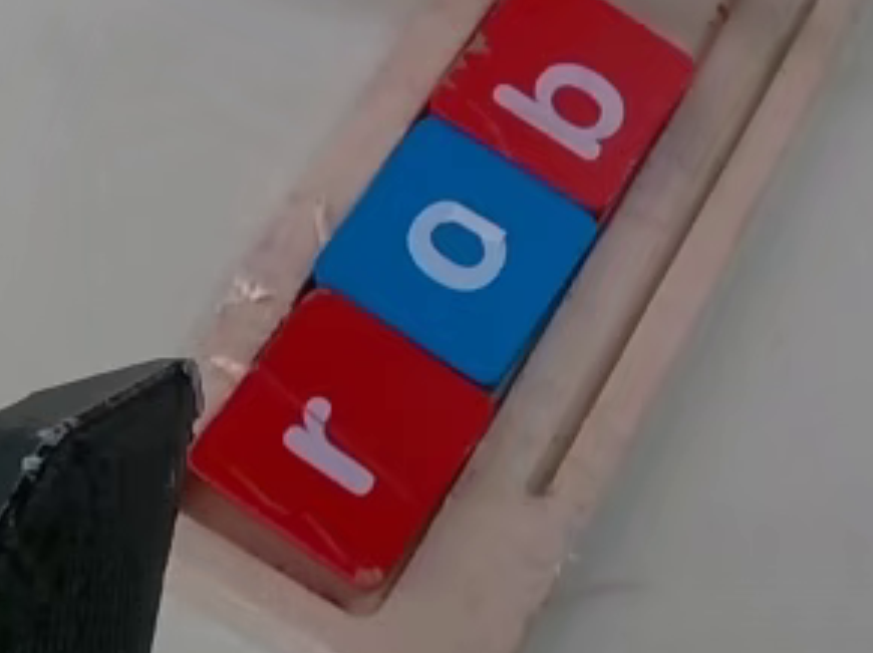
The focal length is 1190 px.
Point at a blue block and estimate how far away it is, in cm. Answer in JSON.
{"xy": [456, 251], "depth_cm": 16.9}
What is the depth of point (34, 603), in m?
0.07
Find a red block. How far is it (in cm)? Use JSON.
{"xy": [564, 85], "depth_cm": 17.8}
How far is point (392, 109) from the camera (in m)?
0.18
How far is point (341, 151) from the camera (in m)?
0.18
